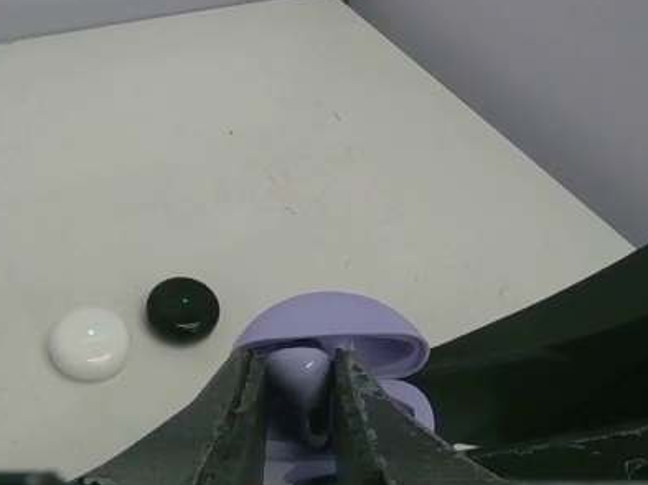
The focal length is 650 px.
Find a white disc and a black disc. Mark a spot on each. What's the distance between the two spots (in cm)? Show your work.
White disc: pixel (88, 339), depth: about 39.5 cm
Black disc: pixel (183, 307), depth: about 42.6 cm
Difference across the image: about 5.6 cm
Depth difference = 42.6 - 39.5 = 3.1 cm
Straight-line distance = sqrt(difference across the image^2 + depth difference^2) = sqrt(5.6^2 + 3.1^2) = 6.4 cm
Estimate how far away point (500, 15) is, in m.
0.690
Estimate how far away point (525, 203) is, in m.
0.624
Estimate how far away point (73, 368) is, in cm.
38.8
